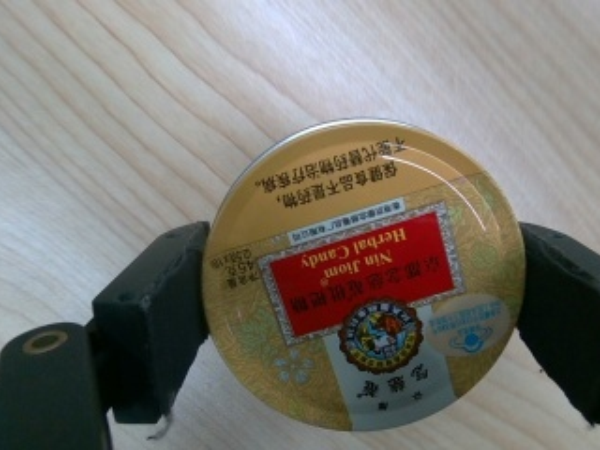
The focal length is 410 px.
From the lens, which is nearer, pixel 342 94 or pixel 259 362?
pixel 259 362

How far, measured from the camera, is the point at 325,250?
7.3 cm

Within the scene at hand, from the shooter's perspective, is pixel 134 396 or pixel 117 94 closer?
pixel 134 396

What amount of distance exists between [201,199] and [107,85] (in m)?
0.042

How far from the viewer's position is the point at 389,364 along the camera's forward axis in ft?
0.252

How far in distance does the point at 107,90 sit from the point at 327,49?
65 millimetres

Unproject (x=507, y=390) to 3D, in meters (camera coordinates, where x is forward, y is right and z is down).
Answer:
(0.139, 0.073, 0.059)

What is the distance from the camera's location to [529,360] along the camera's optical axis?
138 mm

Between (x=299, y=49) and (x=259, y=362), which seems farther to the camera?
(x=299, y=49)

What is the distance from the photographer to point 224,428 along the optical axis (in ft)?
0.453

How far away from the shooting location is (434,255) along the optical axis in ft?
0.240

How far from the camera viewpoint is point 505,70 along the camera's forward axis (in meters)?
0.123

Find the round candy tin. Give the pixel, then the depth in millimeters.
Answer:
(364, 276), 74 millimeters

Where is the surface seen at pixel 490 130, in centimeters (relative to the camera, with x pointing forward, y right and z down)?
(12.5, 6.0, -3.0)

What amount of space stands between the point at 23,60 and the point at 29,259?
2.27 inches

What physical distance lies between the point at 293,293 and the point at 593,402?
0.176 ft

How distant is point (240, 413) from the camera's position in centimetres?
13.8

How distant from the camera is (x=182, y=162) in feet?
0.408
